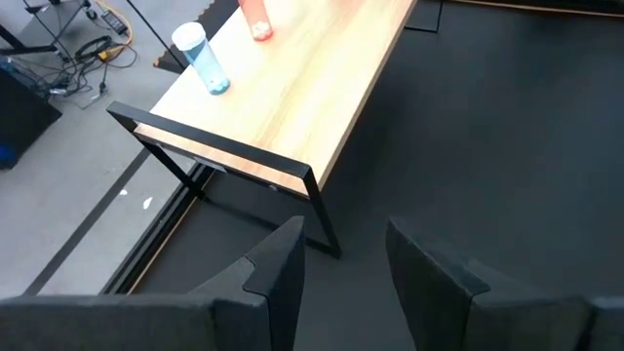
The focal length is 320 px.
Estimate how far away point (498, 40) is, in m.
0.470
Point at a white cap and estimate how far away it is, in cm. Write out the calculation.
Position in the image: (189, 34)
Opposite edges: (174, 43), (203, 28)
Apparent size = √((203 - 174)² + (43 - 28)²) = 33 px
Actual size ≈ 2.8 cm
Depth = focal length × actual size / apparent size = 320 × 2.8 / 33 = 27.2 cm
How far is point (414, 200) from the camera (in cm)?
37.4
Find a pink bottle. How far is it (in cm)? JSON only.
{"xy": [258, 20], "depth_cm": 31.9}
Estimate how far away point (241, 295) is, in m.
0.057
